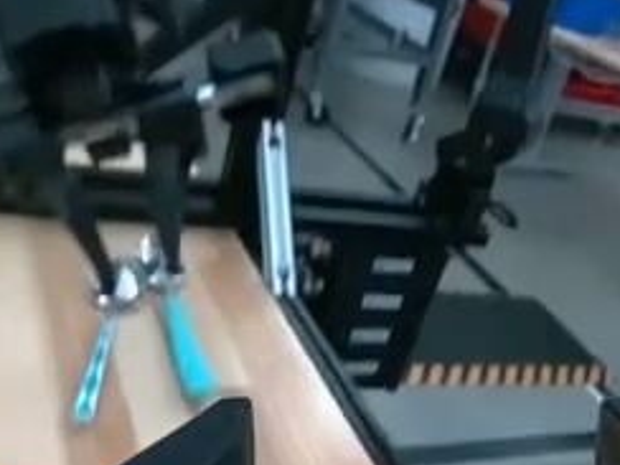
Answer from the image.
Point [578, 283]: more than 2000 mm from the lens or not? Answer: Yes.
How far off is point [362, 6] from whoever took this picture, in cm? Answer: 413.6 cm.
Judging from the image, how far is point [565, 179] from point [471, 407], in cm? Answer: 238.0 cm.
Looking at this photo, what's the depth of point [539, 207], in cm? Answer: 376.1 cm.
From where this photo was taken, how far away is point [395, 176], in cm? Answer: 352.5 cm.
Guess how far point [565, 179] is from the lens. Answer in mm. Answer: 4241 mm.
